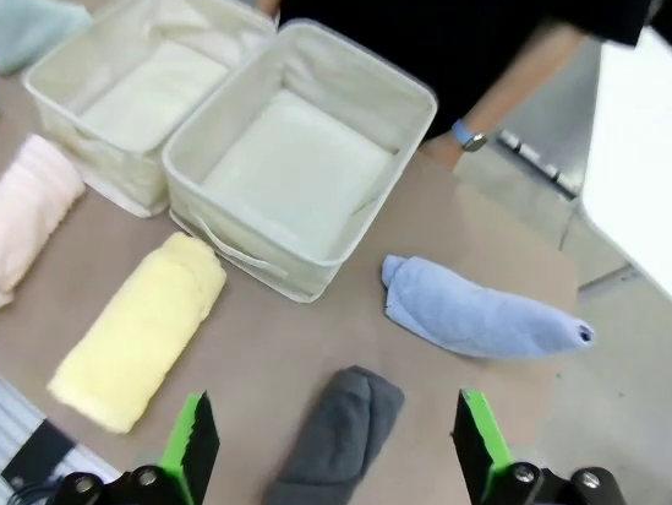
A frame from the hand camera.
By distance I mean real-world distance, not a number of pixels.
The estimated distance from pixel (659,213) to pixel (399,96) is 71.2 cm.
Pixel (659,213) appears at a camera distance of 81.8 cm.
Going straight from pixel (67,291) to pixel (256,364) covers 25.0 cm.
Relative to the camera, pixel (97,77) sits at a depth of 53.6 cm.
